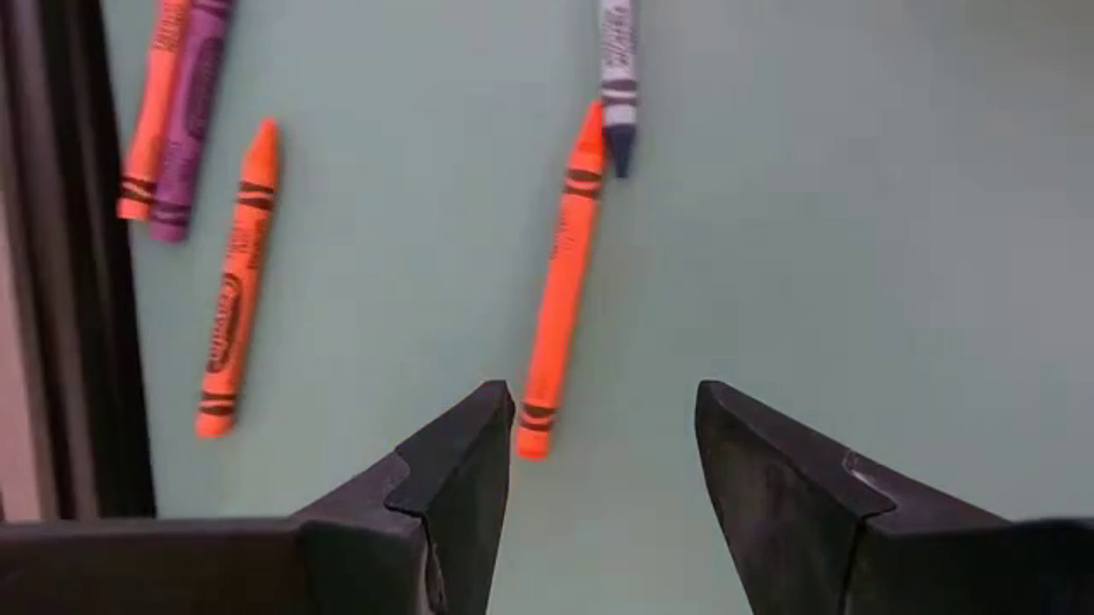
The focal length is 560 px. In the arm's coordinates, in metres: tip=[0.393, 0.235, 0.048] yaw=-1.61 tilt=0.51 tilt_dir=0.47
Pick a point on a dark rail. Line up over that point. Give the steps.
Dark rail: at (69, 257)
Going straight down, the gripper lands at: (624, 399)
Offset right in the image: about -0.144 m
Offset up in the image: about 0.037 m
Image right, in the arm's axes = (cos(yaw), sin(yaw)) = (cos(-1.61), sin(-1.61)) = (-0.039, -0.999)
Image up, in the arm's axes = (-sin(yaw), cos(yaw)) = (0.999, -0.039)
Move = offset right * image right + offset up * image up = -0.144 * (-0.039, -0.999) + 0.037 * (0.999, -0.039) = (0.043, 0.142) m
Target = tip + move = (0.393, 0.235) + (0.043, 0.142) = (0.436, 0.377) m
Distance to move = sqrt(0.043^2 + 0.142^2) = 0.148 m
Already lined up (within 0.02 m)? 0.148 >= 0.02, so no
